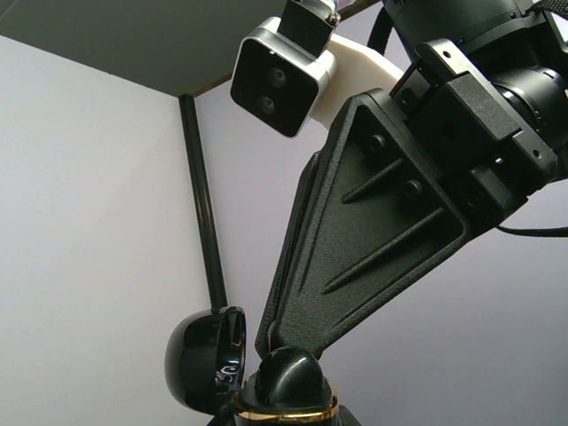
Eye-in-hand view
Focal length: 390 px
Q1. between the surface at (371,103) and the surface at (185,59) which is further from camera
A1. the surface at (185,59)

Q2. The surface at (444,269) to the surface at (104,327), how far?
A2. 60.9cm

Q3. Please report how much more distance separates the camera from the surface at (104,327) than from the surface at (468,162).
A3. 55.3cm

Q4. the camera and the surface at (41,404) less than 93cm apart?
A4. yep

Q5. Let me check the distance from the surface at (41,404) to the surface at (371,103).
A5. 66.4cm

